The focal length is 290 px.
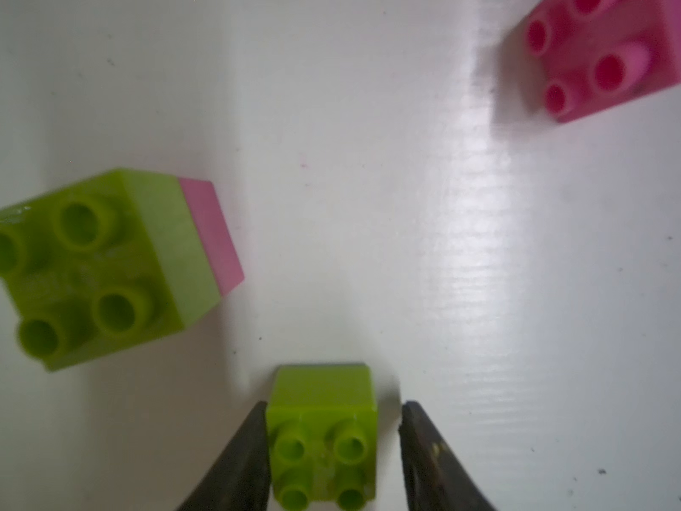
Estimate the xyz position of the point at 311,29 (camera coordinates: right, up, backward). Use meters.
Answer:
(-0.008, 0.062, -0.083)

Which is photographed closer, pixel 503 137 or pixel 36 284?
pixel 36 284

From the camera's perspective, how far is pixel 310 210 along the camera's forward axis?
0.092 m

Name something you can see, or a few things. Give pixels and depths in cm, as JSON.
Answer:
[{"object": "lime brick", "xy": [323, 441], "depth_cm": 8.1}]

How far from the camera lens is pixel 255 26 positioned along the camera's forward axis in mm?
83

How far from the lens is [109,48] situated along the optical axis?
0.084 meters

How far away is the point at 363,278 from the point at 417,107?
5.2cm

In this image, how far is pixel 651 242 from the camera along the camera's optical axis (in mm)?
94

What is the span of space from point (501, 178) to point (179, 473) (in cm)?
15.1

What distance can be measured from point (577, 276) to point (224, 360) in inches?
4.86

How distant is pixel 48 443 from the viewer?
4.14 inches

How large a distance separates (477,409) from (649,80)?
99mm

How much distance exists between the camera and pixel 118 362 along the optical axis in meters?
0.100

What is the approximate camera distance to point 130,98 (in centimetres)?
8.6

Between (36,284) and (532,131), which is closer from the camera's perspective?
(36,284)

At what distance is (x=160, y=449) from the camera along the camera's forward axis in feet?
0.348

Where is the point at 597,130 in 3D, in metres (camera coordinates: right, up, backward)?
(0.079, 0.036, -0.088)
